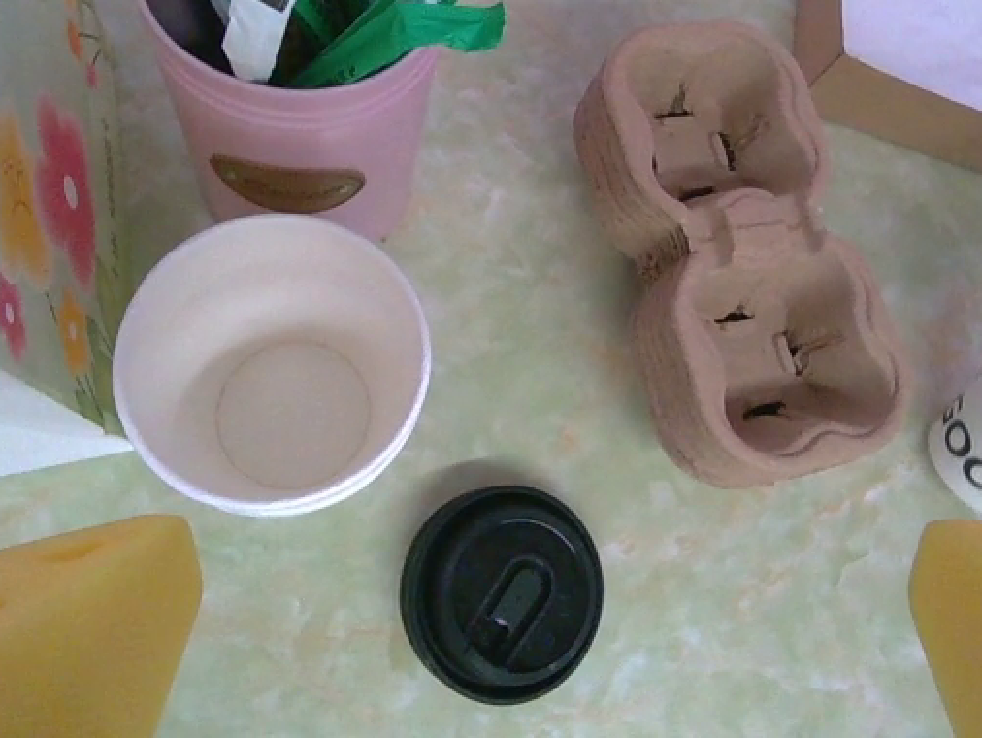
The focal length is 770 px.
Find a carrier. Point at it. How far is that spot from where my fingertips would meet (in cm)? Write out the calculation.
Where the fingertips would meet: pixel (554, 510), depth ~ 9.5 cm
Carrier: pixel (738, 272), depth ~ 33.7 cm
Ahead = object depth - fingertip depth = 33.7 - 9.5 = 24.2 cm
Right of the fingertips ~ 8.4 cm
Down from the fingertips ~ -2.9 cm
Distance = sqrt(ahead**2 + right**2 + down**2) = sqrt(24.2**2 + 8.4**2 + (-2.9)**2) = 25.8 cm
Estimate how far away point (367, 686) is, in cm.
32.2
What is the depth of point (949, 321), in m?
0.467
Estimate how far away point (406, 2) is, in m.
0.211
